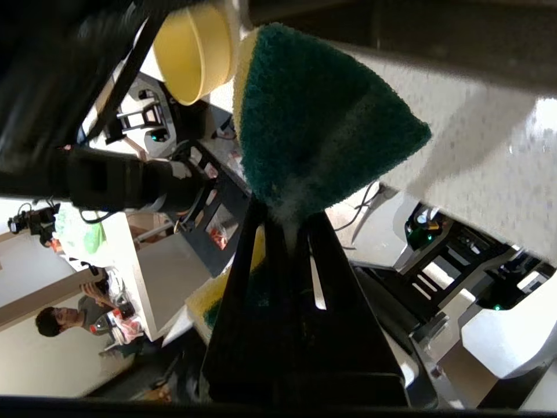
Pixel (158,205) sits 56 centimetres from the camera.
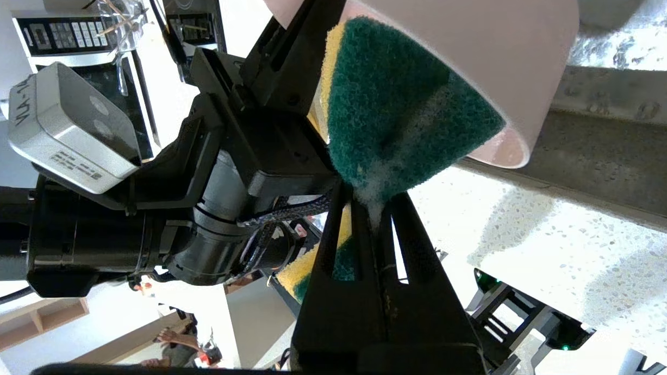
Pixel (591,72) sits 39 centimetres from the camera.
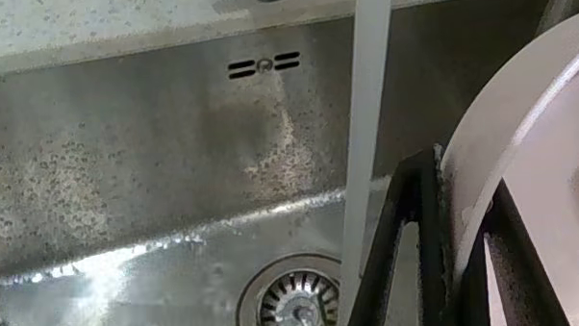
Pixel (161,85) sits 42 centimetres from the camera.
